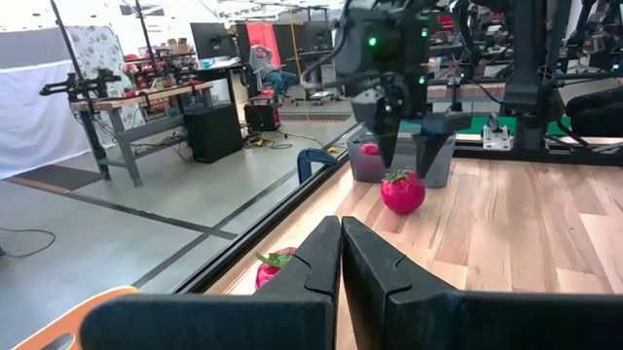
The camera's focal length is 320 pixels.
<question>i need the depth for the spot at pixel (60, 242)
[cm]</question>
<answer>232.8</answer>
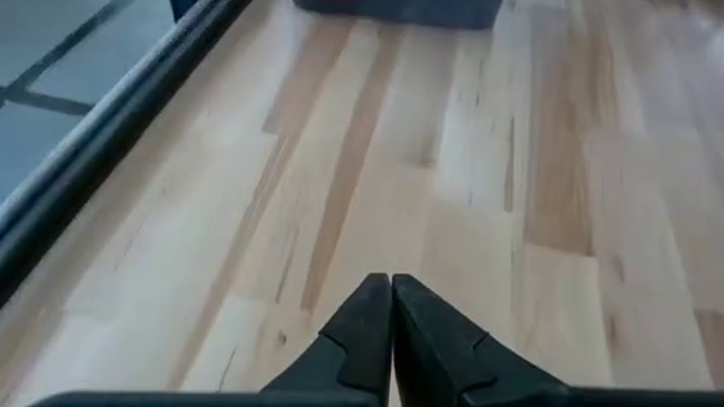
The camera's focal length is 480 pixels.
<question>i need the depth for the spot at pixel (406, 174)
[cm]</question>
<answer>28.6</answer>
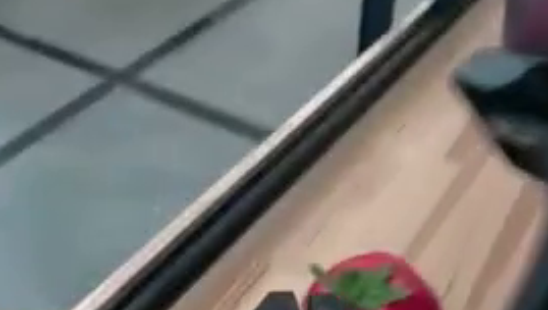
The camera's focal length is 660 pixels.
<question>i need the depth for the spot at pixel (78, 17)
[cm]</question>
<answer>267.3</answer>
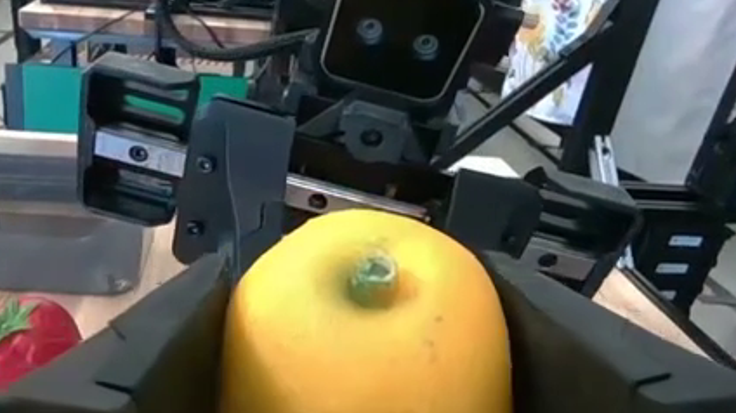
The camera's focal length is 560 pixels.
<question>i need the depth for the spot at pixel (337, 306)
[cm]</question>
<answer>8.6</answer>
